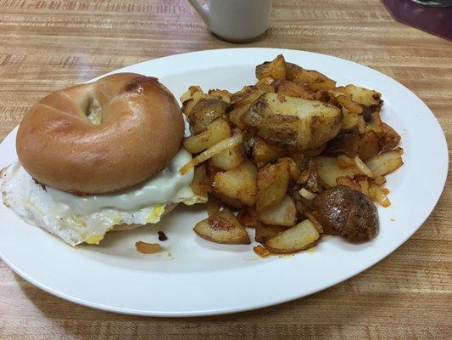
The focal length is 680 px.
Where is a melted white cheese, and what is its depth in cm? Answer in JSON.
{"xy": [135, 195], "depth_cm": 40.9}
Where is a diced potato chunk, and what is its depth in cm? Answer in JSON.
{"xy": [293, 121], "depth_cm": 41.3}
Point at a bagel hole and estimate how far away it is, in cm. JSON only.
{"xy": [94, 112], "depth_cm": 44.8}
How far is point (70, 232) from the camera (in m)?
0.40
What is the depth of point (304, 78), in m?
0.48
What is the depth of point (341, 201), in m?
0.39
